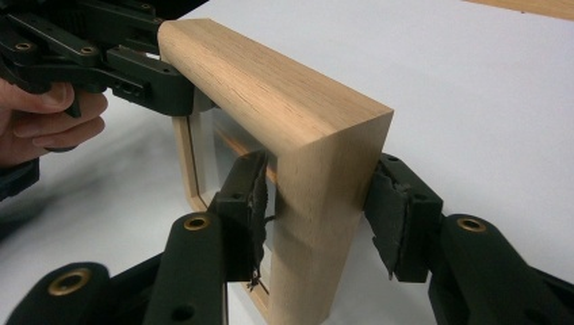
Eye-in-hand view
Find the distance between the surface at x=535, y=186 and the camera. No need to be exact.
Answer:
17 cm
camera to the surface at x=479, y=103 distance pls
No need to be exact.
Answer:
21 cm
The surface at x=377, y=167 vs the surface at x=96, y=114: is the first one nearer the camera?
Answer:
yes
